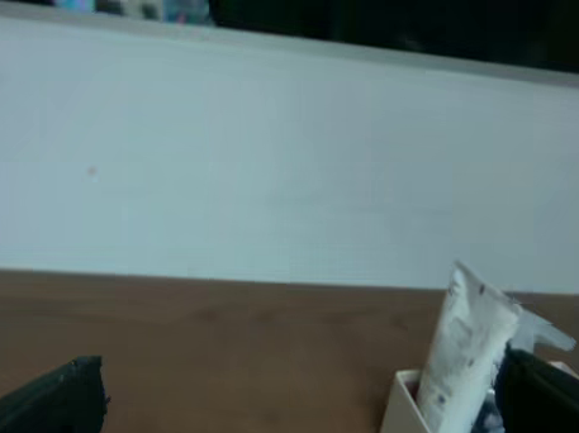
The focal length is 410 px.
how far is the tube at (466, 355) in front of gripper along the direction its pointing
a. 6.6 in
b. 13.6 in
a
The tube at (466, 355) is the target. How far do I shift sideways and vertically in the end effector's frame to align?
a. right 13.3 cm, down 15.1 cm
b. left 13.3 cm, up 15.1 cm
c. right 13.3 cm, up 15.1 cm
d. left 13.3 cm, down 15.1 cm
a
